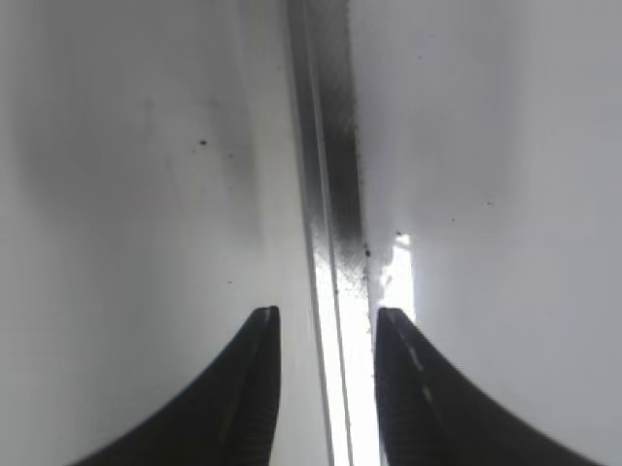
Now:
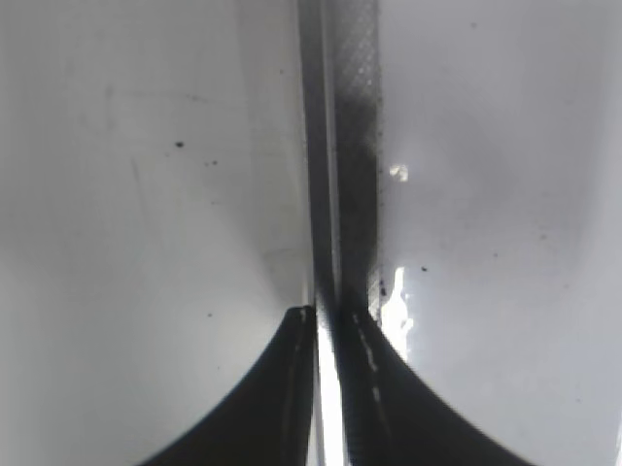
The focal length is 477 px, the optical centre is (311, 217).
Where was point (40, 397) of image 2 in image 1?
[87, 360]
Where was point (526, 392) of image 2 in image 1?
[492, 342]
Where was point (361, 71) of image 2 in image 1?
[342, 80]
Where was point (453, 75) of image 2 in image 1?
[413, 81]
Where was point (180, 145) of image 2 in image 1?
[203, 143]
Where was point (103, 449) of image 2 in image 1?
[139, 405]
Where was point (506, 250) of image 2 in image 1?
[466, 220]
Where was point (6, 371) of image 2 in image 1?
[59, 337]
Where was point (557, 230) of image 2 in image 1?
[505, 202]
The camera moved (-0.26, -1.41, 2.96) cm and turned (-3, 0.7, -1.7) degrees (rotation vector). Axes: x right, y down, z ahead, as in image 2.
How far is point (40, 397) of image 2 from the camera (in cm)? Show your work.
In image 1: (87, 360)
Lens distortion: small
With the camera's turn undone = (87, 360) rotated by (3, -0.7, 1.7) degrees = (79, 327)
Parallax in y = 327 - 397 = -70 px
Pixels from centre = 327 - 217 = 110 px
Depth = (focal length * move down - pixels from centre * move ahead) / parallax = (477 * (-1.41) - 110 * 2.96) / (-70) = (-672.57 - 325.6) / (-70) = -998.17 / (-70) = 14.3 cm
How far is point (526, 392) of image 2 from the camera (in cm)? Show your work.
In image 1: (492, 342)
Lens distortion: small
With the camera's turn undone = (492, 342) rotated by (3, -0.7, 1.7) degrees = (480, 320)
Parallax in y = 320 - 392 = -72 px
Pixels from centre = 320 - 217 = 103 px
Depth = (focal length * move down - pixels from centre * move ahead) / parallax = (477 * (-1.41) - 103 * 2.96) / (-72) = (-672.57 - 304.88) / (-72) = -977.45 / (-72) = 13.6 cm
